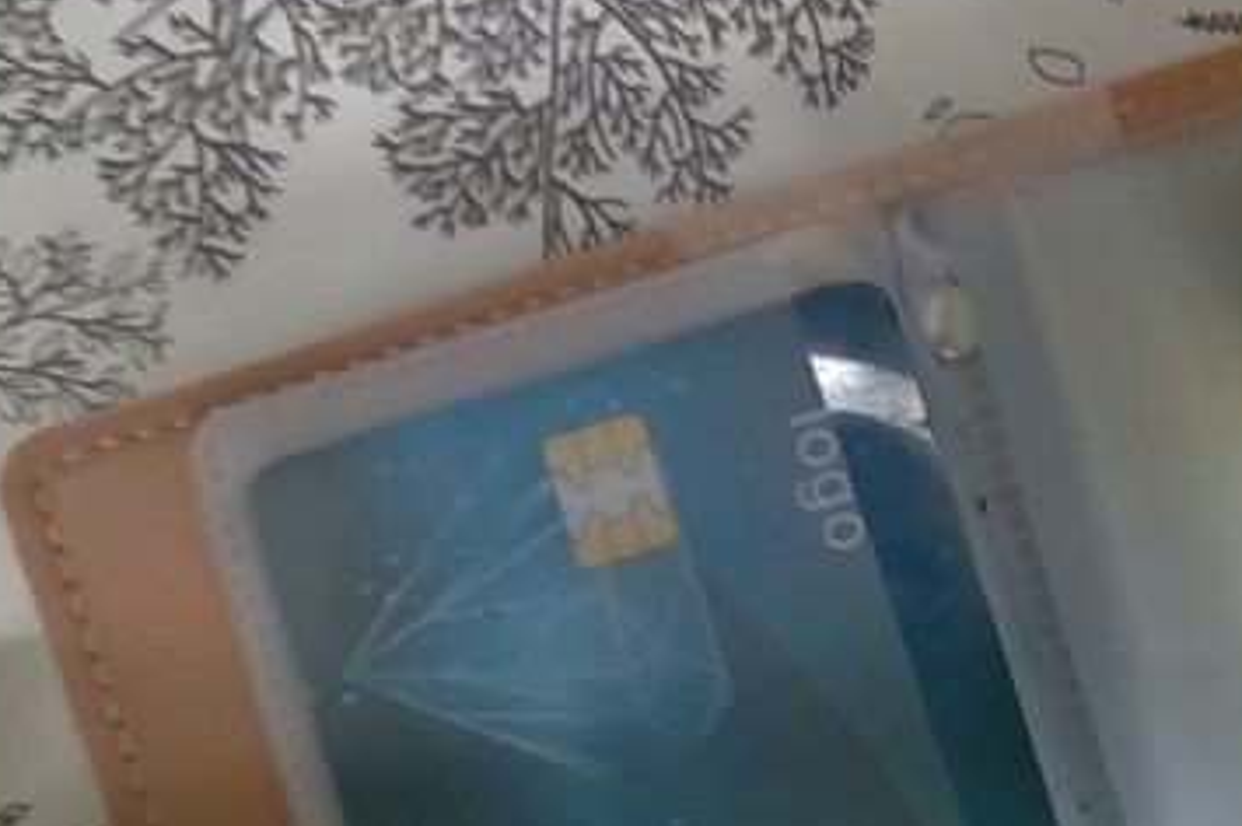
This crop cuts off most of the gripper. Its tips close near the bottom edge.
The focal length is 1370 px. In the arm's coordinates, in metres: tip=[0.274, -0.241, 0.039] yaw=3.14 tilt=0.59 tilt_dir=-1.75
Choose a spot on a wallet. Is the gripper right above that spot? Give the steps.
Wallet: pixel (725, 670)
Spot straight below the gripper: (585, 748)
Error right in the image ≈ 0.011 m
Error up in the image ≈ 0.006 m
Image right, in the arm's axes = (cos(yaw), sin(yaw)) = (cos(3.14), sin(3.14)) = (-1.000, 0.002)
Image up, in the arm's axes = (-sin(yaw), cos(yaw)) = (-0.002, -1.000)
Move = error right × image right + error up × image up = 0.011 × (-1.000, 0.002) + 0.006 × (-0.002, -1.000) = (-0.011, -0.006) m
New position = tip + move = (0.274, -0.241) + (-0.011, -0.006) = (0.263, -0.247) m
Distance to move = √((-0.011)² + (-0.006)²) = 0.013 m
Lined up (within 0.02 m)? 0.013 < 0.02, so yes
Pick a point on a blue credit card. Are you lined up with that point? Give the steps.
Blue credit card: pixel (694, 810)
Spot straight below the gripper: (585, 748)
Error right in the image ≈ 0.009 m
Error up in the image ≈ -0.005 m
Image right, in the arm's axes = (cos(yaw), sin(yaw)) = (cos(3.14), sin(3.14)) = (-1.000, 0.002)
Image up, in the arm's axes = (-sin(yaw), cos(yaw)) = (-0.002, -1.000)
Move = error right × image right + error up × image up = 0.009 × (-1.000, 0.002) + (-0.005) × (-0.002, -1.000) = (-0.009, 0.005) m
New position = tip + move = (0.274, -0.241) + (-0.009, 0.005) = (0.265, -0.236) m
Distance to move = √((-0.009)² + 0.005²) = 0.010 m
Lined up (within 0.02 m)? 0.010 < 0.02, so yes
